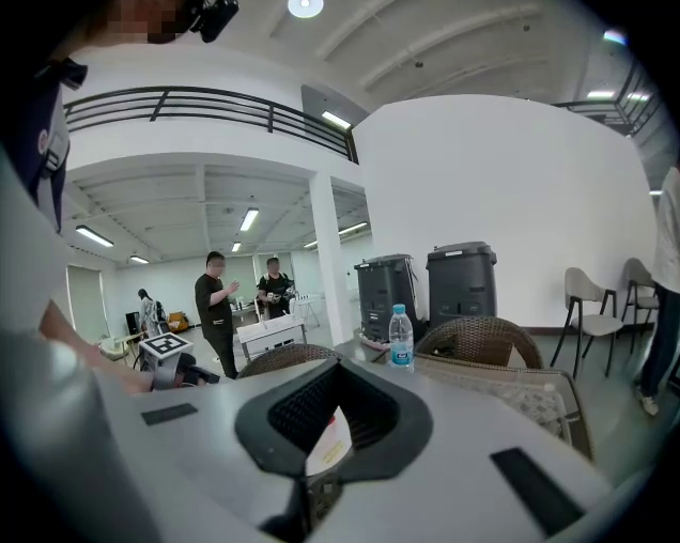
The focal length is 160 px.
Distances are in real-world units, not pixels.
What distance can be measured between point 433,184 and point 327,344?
2.483 meters

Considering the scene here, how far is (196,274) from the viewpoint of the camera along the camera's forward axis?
3.909 meters

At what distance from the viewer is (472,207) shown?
50.63 inches

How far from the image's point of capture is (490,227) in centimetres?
118.4

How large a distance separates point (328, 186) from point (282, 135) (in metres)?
0.940

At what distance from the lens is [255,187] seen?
206.1 cm

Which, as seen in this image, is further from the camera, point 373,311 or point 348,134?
point 348,134

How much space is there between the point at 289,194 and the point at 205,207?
132.3 centimetres

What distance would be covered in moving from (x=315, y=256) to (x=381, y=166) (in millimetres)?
3274

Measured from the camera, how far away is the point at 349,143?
231.9 cm

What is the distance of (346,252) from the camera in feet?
16.413

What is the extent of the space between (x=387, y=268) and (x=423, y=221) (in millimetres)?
805

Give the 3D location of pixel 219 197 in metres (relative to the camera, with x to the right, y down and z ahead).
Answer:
(-1.810, -1.132, 1.999)

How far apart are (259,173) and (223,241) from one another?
2.766 metres

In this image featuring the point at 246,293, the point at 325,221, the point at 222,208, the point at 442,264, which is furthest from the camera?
the point at 246,293

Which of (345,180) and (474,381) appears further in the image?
(345,180)

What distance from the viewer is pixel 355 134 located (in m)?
2.208

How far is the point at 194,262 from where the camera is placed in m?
3.887

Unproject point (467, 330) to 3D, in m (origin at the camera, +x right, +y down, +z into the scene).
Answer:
(0.566, 0.259, 0.575)

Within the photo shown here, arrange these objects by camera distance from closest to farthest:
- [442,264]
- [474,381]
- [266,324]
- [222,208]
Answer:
1. [474,381]
2. [442,264]
3. [266,324]
4. [222,208]

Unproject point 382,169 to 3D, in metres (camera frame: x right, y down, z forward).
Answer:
(0.578, -1.418, 1.991)

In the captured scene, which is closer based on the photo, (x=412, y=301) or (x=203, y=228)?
(x=412, y=301)

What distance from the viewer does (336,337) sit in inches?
74.72
